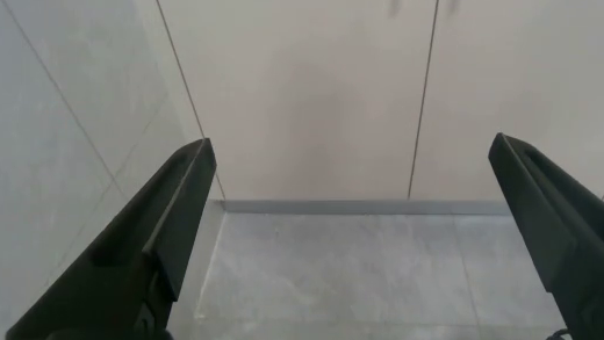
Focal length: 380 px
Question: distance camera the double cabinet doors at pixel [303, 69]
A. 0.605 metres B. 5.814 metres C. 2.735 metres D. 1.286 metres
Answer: A.

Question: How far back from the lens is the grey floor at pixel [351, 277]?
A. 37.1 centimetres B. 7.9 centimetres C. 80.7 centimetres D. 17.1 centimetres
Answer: C.

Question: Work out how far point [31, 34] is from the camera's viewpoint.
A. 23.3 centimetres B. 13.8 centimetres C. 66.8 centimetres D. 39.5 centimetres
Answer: D.

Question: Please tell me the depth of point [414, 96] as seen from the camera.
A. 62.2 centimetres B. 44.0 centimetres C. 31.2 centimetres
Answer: A.

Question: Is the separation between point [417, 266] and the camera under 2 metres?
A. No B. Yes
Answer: B.

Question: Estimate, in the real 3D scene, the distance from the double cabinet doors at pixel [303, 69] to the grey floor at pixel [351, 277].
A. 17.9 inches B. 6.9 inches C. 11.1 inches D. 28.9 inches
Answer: A.

